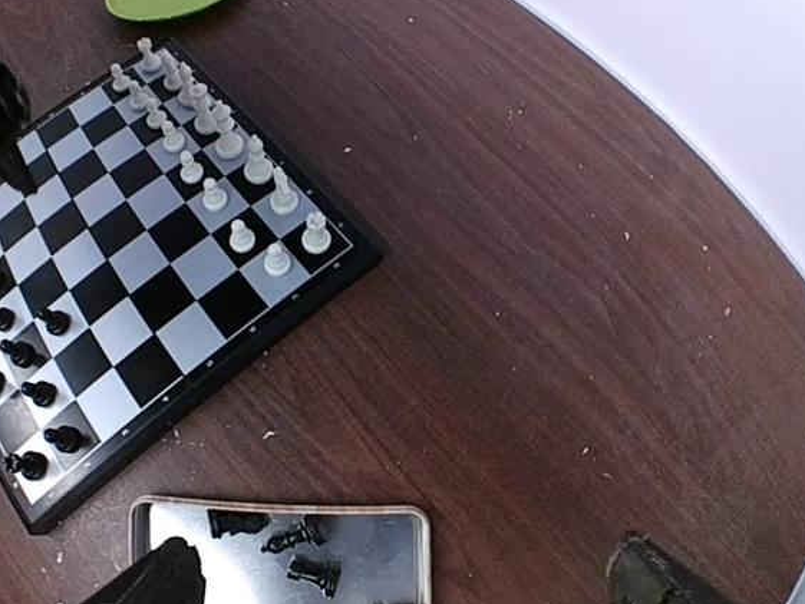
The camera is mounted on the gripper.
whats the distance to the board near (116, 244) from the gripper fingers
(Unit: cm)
I estimate 27.5 centimeters.

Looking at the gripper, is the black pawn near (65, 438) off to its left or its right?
Left, I think.

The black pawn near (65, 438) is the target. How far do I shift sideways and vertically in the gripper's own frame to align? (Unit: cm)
In the gripper's own frame, pointing the fingers straight at the black pawn near (65, 438) calls for a shift of 18.8 centimeters to the left and 7.0 centimeters down.

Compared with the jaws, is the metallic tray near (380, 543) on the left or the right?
Pretty sure it's left.

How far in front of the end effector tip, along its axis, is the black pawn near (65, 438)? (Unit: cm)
It's 11.3 centimeters.

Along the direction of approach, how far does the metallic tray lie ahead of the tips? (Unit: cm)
Close to 11.6 centimeters.

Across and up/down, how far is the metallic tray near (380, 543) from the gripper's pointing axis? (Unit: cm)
The gripper should go 1.1 centimeters to the left and 13.5 centimeters down.

